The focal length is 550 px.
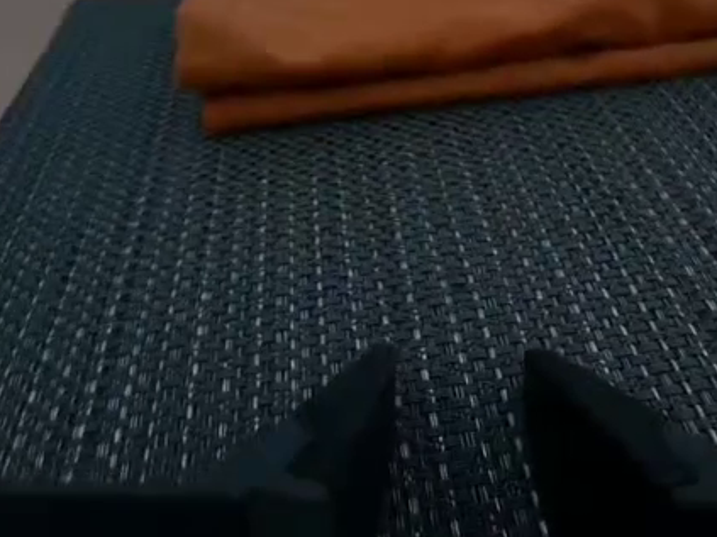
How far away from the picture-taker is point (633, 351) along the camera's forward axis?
0.114 metres

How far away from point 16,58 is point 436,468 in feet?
0.810

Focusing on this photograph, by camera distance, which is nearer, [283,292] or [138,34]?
[283,292]

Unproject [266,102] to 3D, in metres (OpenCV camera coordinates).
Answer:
(-0.030, -0.055, 0.186)

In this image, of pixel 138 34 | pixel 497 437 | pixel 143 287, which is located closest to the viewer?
pixel 497 437

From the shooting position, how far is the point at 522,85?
0.184 meters

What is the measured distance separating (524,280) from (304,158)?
8.1cm

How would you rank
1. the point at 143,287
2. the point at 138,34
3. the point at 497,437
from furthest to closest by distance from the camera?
the point at 138,34 → the point at 143,287 → the point at 497,437

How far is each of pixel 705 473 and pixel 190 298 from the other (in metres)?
0.117

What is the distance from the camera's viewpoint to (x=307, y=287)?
139 mm

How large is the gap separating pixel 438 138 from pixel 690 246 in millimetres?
81

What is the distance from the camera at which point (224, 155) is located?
0.182 metres

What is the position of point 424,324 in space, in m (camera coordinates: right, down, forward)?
(0.015, 0.013, 0.125)

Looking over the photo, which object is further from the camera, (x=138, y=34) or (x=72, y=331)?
(x=138, y=34)

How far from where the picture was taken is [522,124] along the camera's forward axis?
0.175m

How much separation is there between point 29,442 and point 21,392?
1.4cm

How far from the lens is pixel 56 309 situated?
145 millimetres

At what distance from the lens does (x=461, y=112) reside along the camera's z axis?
18.4 cm

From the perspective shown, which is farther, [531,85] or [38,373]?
[531,85]

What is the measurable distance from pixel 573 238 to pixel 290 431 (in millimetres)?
98

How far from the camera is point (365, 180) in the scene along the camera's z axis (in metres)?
0.165

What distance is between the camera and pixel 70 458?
11.7 cm

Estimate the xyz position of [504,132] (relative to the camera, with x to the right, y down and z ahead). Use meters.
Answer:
(0.047, -0.043, 0.173)
